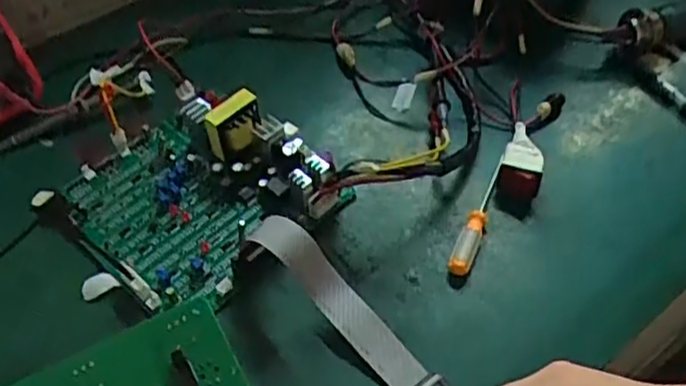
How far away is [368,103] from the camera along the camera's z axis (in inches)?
22.10

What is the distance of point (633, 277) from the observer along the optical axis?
1.539 feet

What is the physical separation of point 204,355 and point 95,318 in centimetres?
9.1

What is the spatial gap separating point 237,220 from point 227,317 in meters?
0.077

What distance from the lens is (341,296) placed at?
17.08 inches

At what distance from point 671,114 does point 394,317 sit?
0.314 metres

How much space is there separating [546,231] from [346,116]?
18.7 centimetres

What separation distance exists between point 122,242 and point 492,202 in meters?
0.275

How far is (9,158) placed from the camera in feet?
1.776

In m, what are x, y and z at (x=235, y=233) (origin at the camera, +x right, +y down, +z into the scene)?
(-0.078, 0.029, 0.482)

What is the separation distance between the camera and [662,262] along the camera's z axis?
47.4 centimetres

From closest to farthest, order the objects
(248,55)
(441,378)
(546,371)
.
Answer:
(546,371), (441,378), (248,55)

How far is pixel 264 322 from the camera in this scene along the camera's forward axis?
1.466 ft

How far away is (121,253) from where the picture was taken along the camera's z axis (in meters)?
0.475

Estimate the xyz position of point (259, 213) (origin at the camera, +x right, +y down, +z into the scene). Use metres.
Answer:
(-0.062, 0.015, 0.494)

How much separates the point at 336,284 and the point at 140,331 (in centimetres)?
12.6

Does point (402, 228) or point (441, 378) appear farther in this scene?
point (402, 228)

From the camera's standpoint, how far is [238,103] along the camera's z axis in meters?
0.500

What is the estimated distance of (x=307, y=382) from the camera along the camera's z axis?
1.372 ft

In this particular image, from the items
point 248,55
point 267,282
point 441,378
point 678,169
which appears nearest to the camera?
point 441,378

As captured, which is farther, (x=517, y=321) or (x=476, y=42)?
(x=476, y=42)

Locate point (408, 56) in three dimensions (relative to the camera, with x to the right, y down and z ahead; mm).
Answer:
(58, -122, 593)

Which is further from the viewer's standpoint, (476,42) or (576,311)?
(476,42)
